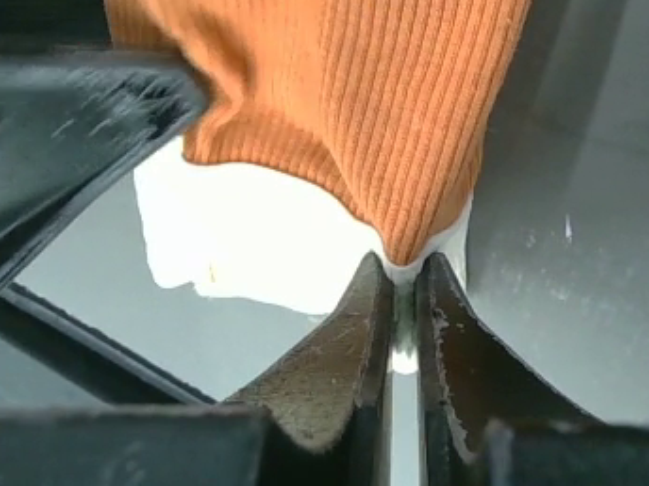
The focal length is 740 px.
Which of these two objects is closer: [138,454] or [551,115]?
[138,454]

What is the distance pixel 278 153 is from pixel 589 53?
2.36 inches

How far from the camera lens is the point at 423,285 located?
4.84 inches

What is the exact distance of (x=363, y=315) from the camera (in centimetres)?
10.8

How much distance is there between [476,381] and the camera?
85 mm

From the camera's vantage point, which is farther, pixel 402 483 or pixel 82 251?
pixel 82 251

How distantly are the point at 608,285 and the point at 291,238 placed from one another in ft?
0.21

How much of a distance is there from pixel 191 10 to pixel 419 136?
0.145 ft

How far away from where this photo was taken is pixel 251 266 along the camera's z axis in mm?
162

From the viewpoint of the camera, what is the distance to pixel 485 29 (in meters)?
0.10

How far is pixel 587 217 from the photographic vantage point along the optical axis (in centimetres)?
13.2

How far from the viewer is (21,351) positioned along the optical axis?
313 millimetres

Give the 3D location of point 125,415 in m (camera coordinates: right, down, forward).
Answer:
(-0.009, 0.008, 0.037)

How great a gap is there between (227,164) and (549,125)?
0.206ft

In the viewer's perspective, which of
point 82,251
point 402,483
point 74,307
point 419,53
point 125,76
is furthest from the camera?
point 74,307

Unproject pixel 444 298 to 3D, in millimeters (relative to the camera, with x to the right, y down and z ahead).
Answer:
(19, 9, 115)

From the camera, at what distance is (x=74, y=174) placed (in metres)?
0.14

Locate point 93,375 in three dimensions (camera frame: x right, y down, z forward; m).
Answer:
(-0.087, 0.050, 0.303)

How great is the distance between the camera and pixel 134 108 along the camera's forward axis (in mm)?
134

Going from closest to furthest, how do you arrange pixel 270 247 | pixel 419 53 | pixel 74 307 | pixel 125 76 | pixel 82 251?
1. pixel 419 53
2. pixel 125 76
3. pixel 270 247
4. pixel 82 251
5. pixel 74 307

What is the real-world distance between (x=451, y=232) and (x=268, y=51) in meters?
0.05

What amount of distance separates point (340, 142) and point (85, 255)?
145mm
